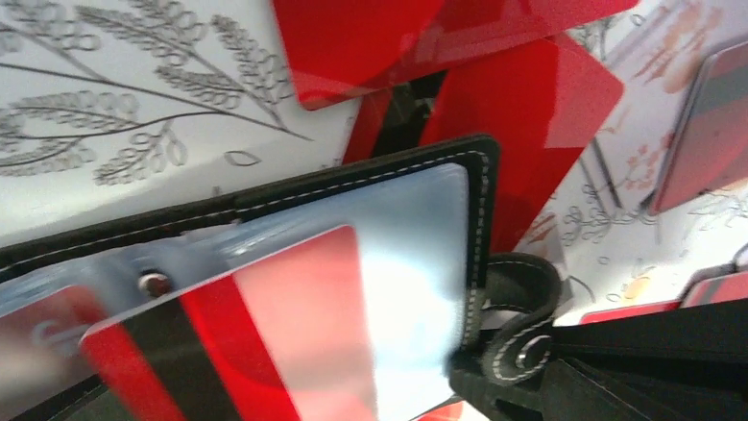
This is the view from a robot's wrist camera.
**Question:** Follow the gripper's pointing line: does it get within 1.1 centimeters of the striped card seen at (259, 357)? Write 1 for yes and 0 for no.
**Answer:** 0

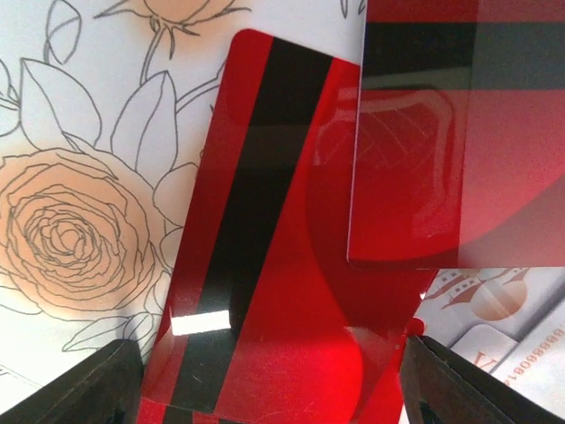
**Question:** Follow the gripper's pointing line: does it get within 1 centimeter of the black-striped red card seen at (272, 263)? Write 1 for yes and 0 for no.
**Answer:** 0

